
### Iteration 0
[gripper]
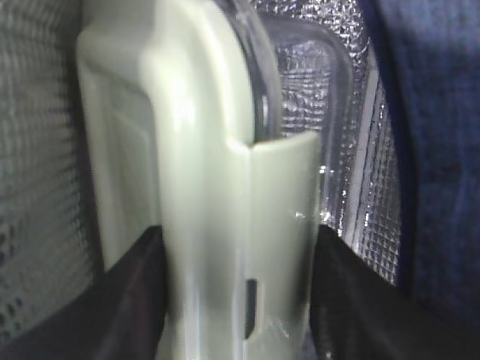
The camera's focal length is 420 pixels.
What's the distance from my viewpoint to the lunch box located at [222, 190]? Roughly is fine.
The depth is 4in.
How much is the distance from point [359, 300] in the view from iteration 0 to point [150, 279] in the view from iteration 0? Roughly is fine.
2in or so.
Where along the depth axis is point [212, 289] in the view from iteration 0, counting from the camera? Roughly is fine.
Approximately 4in.

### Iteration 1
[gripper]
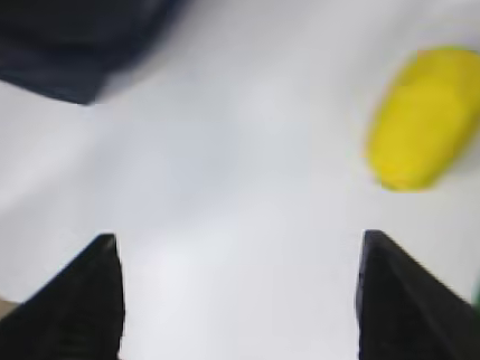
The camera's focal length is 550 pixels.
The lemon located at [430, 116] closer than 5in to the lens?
nope
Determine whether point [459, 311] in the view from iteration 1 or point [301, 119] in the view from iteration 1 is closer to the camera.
point [459, 311] in the view from iteration 1
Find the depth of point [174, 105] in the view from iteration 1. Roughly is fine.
Looks like 16in.
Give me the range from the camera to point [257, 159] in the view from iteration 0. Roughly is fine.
I'd say 4in.
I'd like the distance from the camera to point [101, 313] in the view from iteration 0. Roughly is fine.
Estimated at 3in.
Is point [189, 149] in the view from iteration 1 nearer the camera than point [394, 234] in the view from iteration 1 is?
nope
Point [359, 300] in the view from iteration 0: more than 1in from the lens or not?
yep
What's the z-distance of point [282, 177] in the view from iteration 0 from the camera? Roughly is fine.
About 4in from the camera.
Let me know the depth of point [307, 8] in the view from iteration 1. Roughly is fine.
About 13in from the camera.
